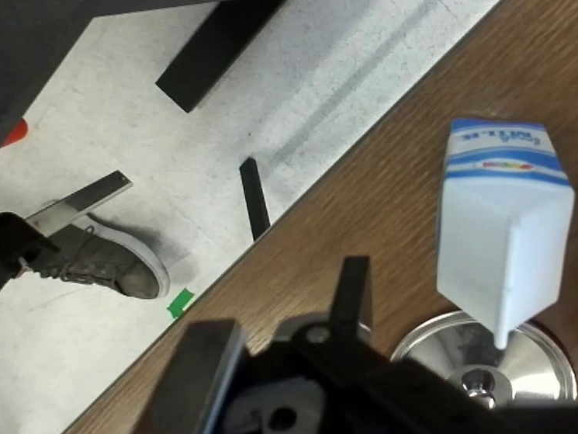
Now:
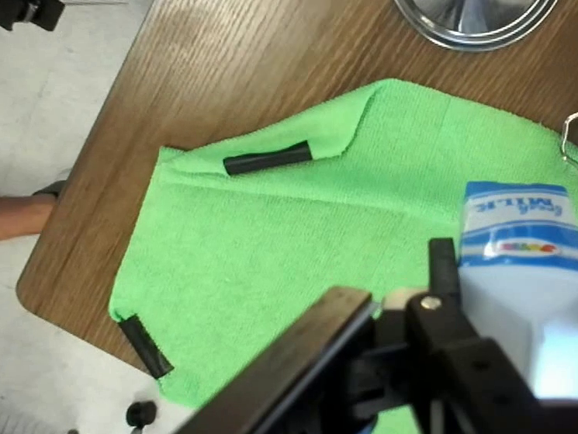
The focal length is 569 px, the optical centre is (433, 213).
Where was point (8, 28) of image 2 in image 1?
out of view
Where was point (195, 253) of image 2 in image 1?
out of view
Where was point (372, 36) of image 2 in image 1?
hidden
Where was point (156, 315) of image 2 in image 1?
out of view
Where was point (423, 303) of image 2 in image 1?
on the gripper
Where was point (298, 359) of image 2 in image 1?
on the gripper
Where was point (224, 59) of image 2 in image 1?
hidden
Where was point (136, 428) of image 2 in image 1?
out of view
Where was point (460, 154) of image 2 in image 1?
out of view
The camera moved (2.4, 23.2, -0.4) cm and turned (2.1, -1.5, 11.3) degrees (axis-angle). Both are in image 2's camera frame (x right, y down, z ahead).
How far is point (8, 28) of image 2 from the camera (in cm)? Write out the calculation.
Same point in image 1: out of view, so can't triangulate
Depth by eye: about 36.9 cm
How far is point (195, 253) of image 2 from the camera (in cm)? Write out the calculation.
Same point in image 1: out of view, so can't triangulate
Depth by eye: about 36.1 cm
